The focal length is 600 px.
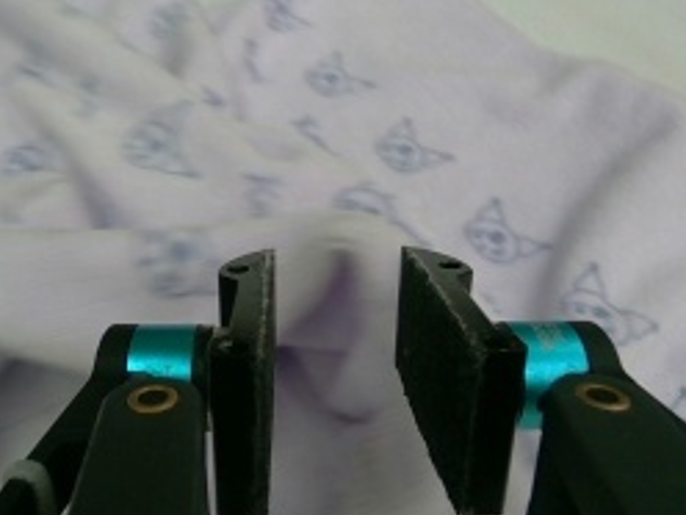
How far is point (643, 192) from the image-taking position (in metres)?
0.24

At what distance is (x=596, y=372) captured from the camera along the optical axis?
0.08 metres

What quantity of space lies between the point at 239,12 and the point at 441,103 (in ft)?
0.37

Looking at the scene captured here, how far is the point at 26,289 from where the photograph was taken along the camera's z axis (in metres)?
0.16

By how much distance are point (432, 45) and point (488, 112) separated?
0.05 m

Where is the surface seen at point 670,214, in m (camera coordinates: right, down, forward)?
(0.120, -0.016, 0.236)

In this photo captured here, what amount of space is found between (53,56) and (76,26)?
0.050ft

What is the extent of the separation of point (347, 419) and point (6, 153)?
0.15 meters

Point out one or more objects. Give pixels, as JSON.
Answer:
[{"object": "garment", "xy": [341, 258]}]

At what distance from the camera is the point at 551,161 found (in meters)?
0.25

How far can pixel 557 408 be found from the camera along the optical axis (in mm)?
70

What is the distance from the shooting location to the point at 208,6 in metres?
0.30

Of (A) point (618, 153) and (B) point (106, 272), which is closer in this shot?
(B) point (106, 272)

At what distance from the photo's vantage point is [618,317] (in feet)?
0.68

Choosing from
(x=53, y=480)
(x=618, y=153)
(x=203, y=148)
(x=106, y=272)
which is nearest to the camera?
(x=53, y=480)

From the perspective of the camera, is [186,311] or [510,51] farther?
[510,51]

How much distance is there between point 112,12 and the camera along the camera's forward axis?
0.27 metres

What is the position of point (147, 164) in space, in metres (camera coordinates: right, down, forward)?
(-0.065, -0.031, 0.195)
